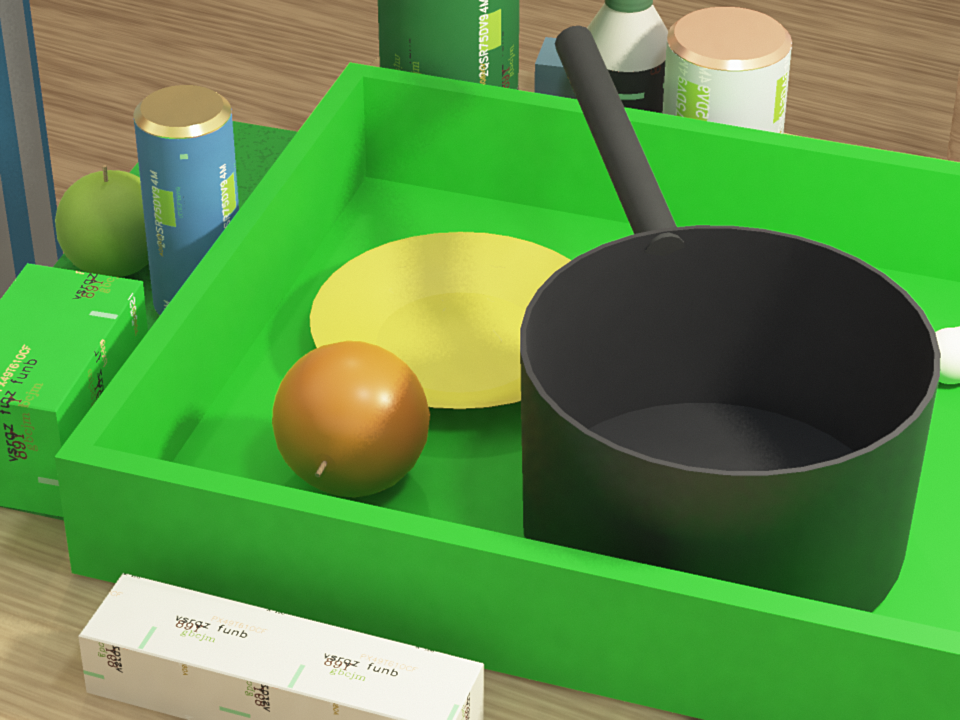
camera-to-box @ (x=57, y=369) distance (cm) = 114
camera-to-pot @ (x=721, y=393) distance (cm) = 121
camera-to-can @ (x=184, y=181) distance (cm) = 122
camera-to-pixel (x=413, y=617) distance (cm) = 106
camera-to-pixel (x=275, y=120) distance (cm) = 305
